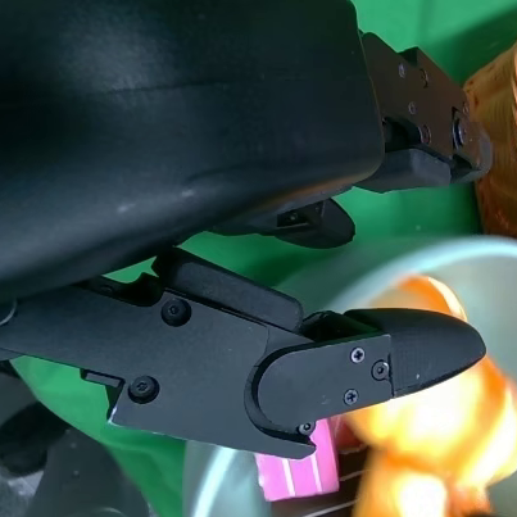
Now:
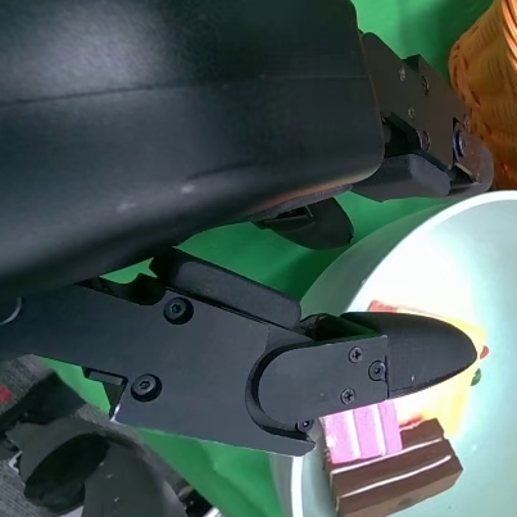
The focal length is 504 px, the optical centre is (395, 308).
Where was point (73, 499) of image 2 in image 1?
[34, 463]
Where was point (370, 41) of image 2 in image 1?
on the gripper
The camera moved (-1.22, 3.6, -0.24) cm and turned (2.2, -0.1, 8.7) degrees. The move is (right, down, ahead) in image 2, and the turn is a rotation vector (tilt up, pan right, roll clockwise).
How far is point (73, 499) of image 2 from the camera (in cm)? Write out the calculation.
Same point in image 1: (34, 463)
Lens distortion: too large to triangulate
Estimated depth ≈ 46.5 cm
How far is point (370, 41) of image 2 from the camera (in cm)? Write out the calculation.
Same point in image 1: it moves with the camera, so can't triangulate
Estimated depth ≈ 10.7 cm
